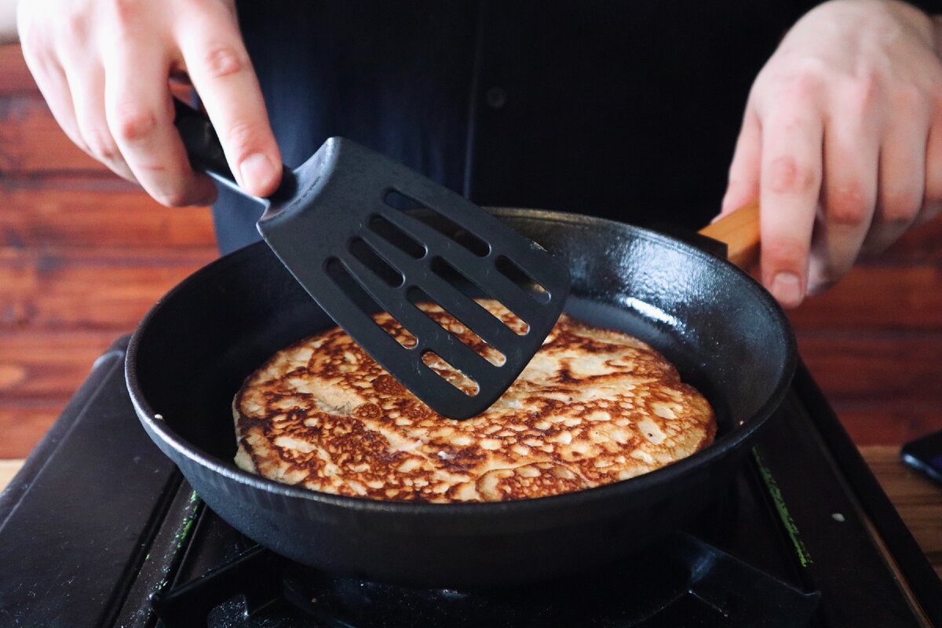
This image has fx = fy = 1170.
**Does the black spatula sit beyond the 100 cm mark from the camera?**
no

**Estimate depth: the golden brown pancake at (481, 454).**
roughly 43.7 cm

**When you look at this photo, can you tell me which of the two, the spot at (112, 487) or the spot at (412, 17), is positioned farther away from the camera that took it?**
the spot at (412, 17)

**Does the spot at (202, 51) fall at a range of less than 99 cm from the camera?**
yes

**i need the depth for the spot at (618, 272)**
roughly 55.6 cm

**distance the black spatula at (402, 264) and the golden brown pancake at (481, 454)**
roughly 8.0 cm

